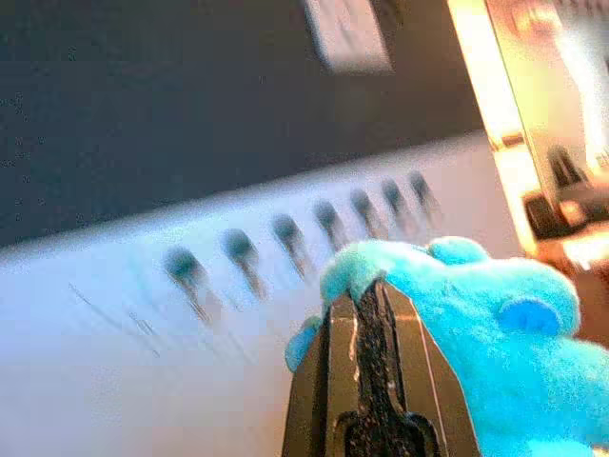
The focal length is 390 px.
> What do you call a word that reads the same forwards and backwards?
A palindrome.
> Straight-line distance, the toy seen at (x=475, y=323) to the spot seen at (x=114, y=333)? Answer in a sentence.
The segment joining the toy seen at (x=475, y=323) and the spot seen at (x=114, y=333) has a length of 0.197 metres.
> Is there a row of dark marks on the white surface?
Yes, there is.
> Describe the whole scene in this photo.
A dark gripper at the bottom of the view is up against a fuzzy light blue plush toy. Behind it is a blurry white surface with a row of dark, slot-like marks, and a large dark area lies beyond that. The upper right is brightly lit in warm tones, with some blurred objects.
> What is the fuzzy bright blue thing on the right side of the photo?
It looks like a soft plush toy.
